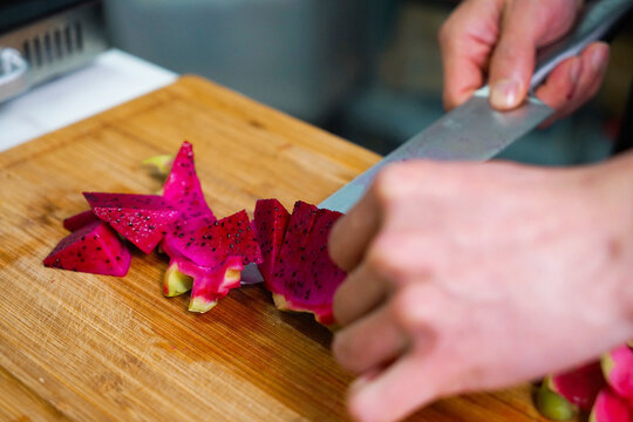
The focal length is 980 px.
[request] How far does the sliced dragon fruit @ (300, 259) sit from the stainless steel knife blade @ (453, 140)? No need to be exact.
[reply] roughly 13 centimeters
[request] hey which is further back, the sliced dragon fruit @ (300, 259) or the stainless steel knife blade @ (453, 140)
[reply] the stainless steel knife blade
